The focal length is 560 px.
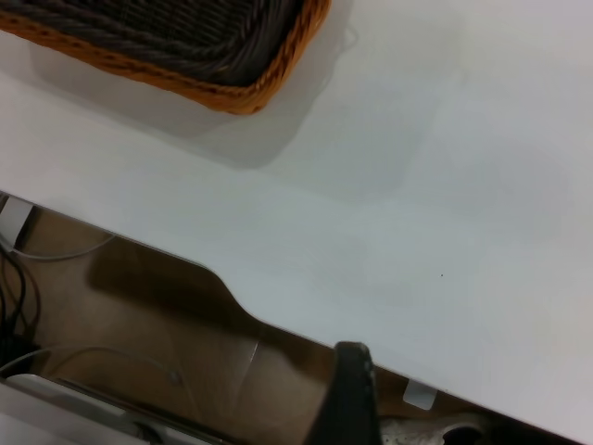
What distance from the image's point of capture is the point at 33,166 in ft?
1.547

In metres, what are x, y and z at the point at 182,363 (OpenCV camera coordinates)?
(-0.238, 0.297, 1.231)

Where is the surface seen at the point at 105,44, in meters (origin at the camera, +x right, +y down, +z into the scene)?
(-0.129, -0.127, 0.394)

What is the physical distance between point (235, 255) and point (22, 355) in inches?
39.13

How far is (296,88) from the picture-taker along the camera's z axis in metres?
0.477

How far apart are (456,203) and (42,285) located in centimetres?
108.9

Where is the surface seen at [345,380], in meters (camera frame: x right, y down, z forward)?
(0.010, 0.029, 0.107)

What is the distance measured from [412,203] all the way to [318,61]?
0.146 metres

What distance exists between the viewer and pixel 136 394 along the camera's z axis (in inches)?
48.20

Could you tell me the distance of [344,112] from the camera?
471 mm

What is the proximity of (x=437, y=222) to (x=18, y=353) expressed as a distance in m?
1.106

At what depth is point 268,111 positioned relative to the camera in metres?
0.474

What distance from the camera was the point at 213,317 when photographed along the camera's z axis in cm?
124.4

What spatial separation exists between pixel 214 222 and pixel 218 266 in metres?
0.036

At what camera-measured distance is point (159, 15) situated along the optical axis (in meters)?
0.470

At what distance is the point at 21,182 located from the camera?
1.539 ft

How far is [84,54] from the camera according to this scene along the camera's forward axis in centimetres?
41.6

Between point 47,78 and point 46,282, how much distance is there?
0.898 metres
